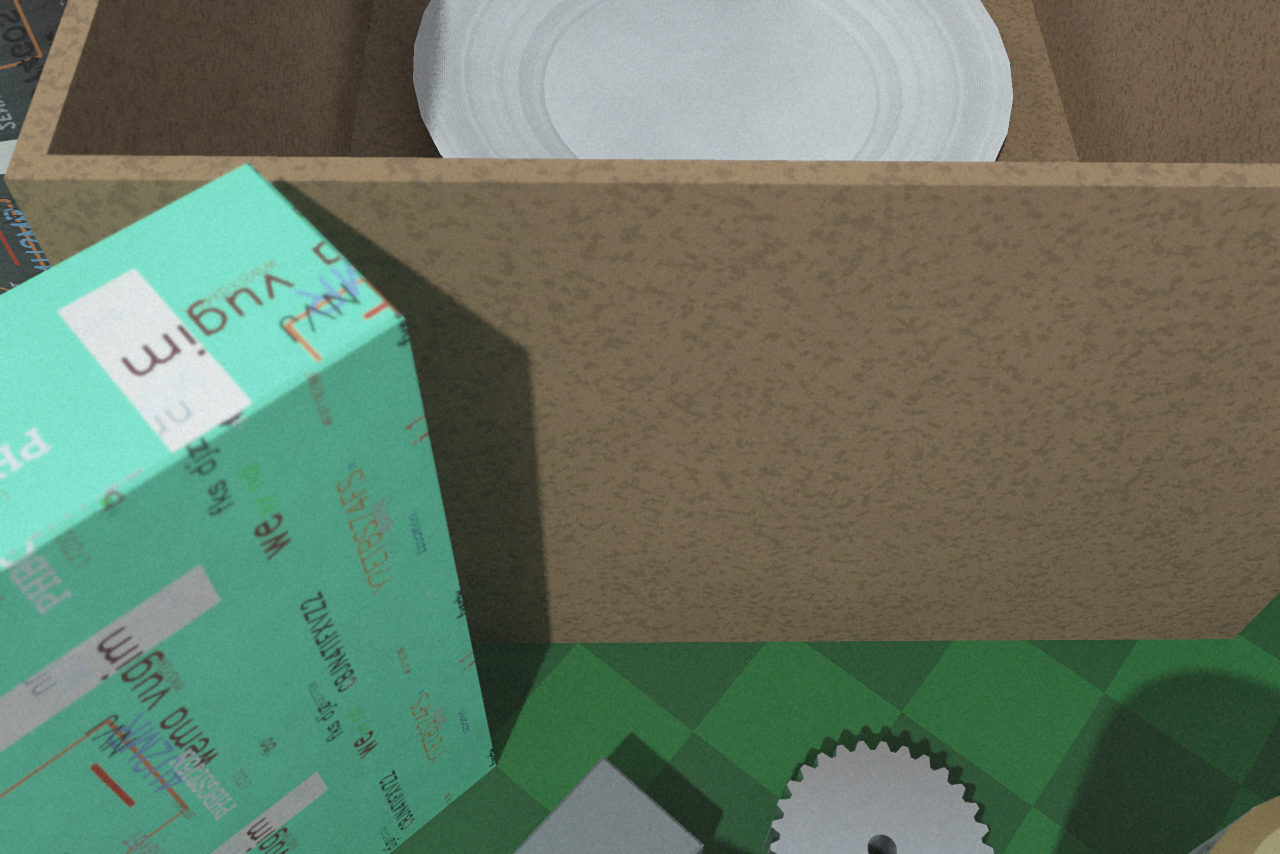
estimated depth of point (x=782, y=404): 24.3 centimetres.
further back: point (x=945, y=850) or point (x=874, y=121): Point (x=874, y=121).
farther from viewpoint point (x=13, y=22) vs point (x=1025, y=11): Point (x=1025, y=11).
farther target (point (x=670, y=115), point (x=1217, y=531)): Point (x=670, y=115).
